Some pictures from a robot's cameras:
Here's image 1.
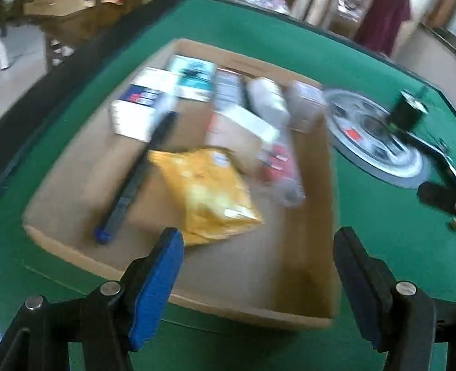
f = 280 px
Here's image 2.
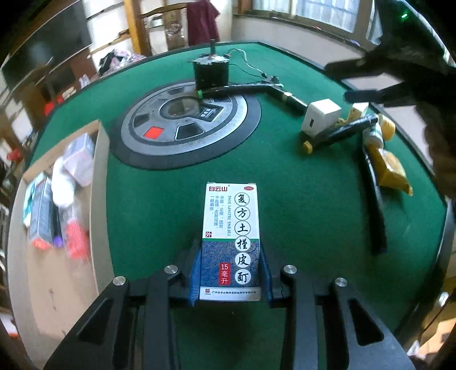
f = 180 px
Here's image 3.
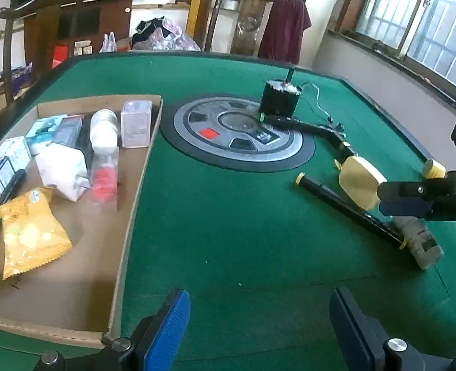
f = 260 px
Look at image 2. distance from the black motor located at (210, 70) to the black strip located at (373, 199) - 278 millimetres
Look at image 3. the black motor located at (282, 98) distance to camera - 380 millimetres
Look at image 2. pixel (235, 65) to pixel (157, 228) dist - 383 millimetres
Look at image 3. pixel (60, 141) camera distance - 244 millimetres
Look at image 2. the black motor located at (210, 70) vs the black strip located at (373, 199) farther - the black motor
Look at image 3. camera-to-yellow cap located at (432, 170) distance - 348 millimetres
